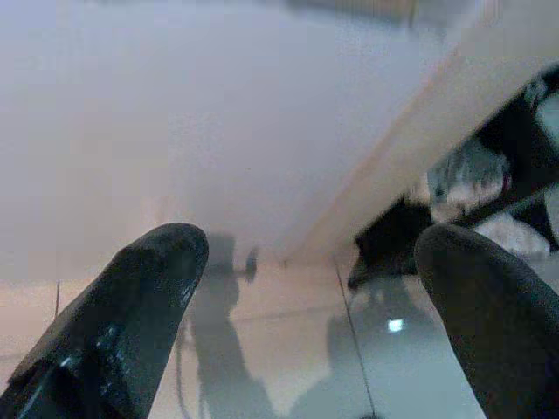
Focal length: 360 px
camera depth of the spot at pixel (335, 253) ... 80 cm
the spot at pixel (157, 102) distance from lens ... 29 cm
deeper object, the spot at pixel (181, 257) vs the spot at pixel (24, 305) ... The spot at pixel (24, 305)
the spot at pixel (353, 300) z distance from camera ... 78 cm
